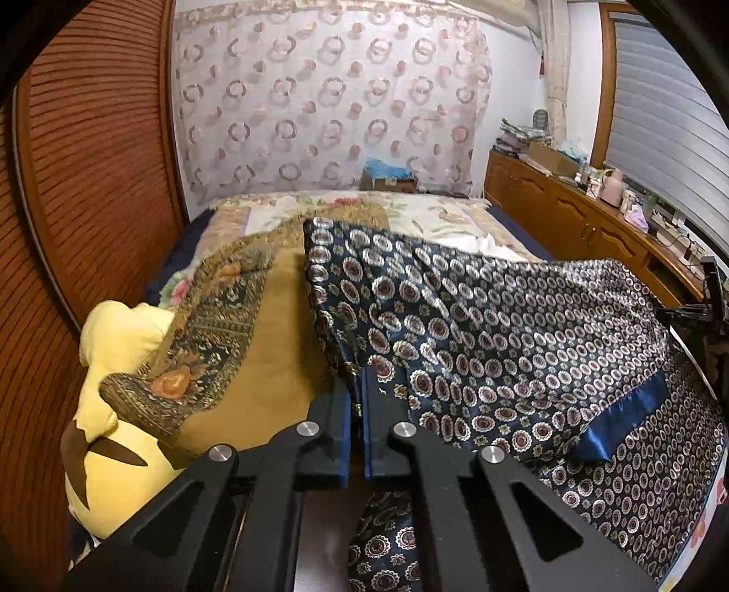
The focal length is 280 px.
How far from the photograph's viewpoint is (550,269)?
308 mm

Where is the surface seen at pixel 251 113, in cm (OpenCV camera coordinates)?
(-71.6, -118.9, 144.1)

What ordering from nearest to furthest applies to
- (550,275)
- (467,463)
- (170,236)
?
1. (467,463)
2. (550,275)
3. (170,236)

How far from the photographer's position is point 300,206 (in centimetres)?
110.5

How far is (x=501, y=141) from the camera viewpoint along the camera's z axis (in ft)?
5.726

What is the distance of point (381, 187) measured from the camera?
1.712 metres

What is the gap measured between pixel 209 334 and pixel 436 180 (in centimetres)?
208.6

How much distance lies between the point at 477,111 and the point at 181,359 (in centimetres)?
224.2

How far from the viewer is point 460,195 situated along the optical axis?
1.993 metres

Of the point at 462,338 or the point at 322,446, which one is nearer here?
the point at 322,446

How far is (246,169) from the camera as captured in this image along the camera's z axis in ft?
5.486

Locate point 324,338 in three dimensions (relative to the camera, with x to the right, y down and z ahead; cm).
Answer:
(-2.1, 2.2, 14.5)

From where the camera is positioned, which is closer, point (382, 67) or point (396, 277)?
point (396, 277)

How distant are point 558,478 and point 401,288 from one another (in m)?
0.178

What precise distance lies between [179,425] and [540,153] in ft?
6.750

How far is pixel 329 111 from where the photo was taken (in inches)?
60.76

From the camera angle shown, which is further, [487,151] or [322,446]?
[487,151]

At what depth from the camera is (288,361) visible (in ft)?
0.486

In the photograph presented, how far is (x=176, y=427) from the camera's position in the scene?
0.329 feet

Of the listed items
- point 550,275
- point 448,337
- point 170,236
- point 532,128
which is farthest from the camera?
point 532,128

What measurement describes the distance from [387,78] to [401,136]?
438 millimetres

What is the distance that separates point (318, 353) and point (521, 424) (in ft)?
0.472

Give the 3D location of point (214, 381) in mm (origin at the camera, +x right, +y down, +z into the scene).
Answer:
(-83, 47, 136)
